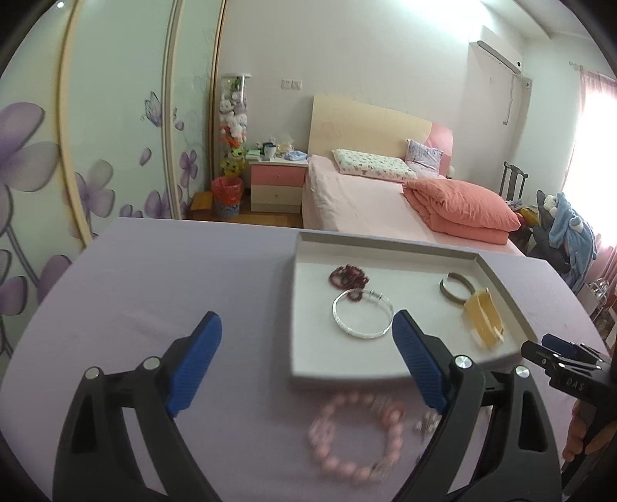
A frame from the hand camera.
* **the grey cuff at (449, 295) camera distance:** 291 mm
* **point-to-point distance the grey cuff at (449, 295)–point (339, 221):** 852 mm
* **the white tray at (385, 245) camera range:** 342 mm
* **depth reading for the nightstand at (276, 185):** 1878 mm
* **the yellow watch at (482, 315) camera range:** 232 mm
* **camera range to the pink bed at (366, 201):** 1354 mm
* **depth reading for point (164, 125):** 1032 mm
